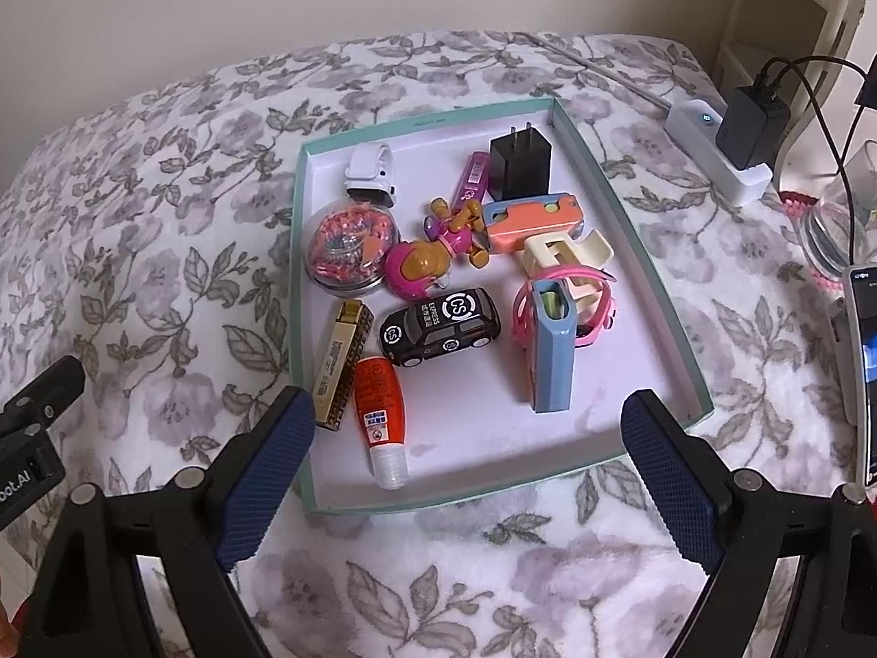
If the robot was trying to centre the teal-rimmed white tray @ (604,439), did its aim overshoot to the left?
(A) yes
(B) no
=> (A) yes
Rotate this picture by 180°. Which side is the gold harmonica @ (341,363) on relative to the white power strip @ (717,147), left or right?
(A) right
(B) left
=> (A) right
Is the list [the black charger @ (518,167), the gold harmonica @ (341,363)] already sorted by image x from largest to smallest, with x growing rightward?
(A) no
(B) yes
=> (B) yes
